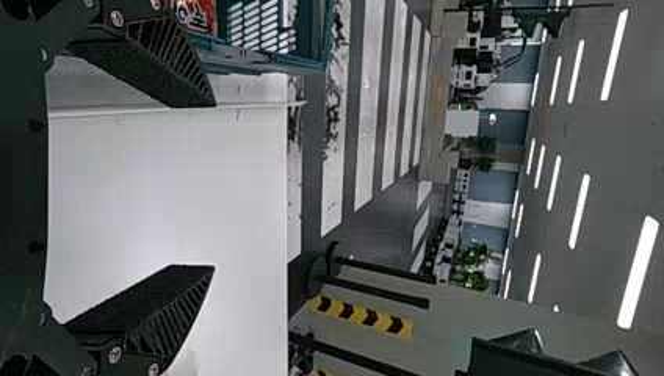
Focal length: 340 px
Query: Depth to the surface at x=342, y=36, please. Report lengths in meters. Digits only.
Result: 2.57
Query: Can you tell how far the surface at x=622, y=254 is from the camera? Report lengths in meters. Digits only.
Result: 3.79
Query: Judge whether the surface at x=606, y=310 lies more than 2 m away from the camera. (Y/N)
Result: Y.
